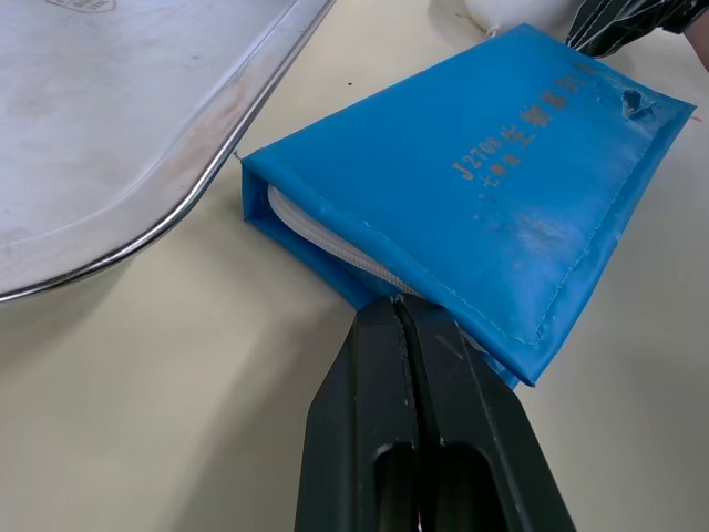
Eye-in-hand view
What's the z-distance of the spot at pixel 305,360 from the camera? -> ~10 cm
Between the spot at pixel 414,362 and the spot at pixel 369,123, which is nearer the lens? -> the spot at pixel 414,362
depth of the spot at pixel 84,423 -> ~8 cm
